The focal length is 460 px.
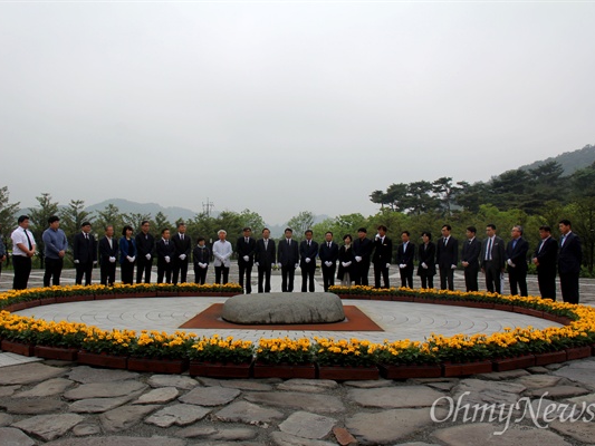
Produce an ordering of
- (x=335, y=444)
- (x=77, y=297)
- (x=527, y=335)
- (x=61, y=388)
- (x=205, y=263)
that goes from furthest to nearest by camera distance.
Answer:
(x=205, y=263), (x=77, y=297), (x=527, y=335), (x=61, y=388), (x=335, y=444)

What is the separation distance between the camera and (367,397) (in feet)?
12.2

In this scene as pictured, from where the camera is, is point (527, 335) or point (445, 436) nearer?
point (445, 436)

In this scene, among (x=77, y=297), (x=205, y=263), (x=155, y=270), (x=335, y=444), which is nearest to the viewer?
(x=335, y=444)

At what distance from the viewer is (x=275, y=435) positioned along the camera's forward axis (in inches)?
115

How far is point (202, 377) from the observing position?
418 centimetres

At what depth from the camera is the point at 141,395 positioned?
3631 millimetres

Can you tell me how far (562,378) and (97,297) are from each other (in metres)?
8.54

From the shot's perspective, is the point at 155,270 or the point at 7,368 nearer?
the point at 7,368

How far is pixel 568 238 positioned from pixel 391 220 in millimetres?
30730

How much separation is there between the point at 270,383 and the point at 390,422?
1.23 metres

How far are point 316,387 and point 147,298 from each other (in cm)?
715

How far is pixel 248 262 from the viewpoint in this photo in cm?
1127

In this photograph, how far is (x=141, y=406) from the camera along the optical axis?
3.38 metres

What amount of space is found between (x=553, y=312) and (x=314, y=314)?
13.0 feet

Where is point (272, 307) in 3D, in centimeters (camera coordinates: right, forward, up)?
(-36, 673, -125)

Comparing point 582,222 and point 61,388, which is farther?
point 582,222

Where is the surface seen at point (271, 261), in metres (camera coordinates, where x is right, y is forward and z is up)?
(-0.64, 11.30, -0.96)

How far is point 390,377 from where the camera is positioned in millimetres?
4256

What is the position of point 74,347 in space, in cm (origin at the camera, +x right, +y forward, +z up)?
(-234, 473, -131)

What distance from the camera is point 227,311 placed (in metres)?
6.99

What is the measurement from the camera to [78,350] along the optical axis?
15.2 ft

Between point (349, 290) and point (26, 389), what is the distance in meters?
7.70
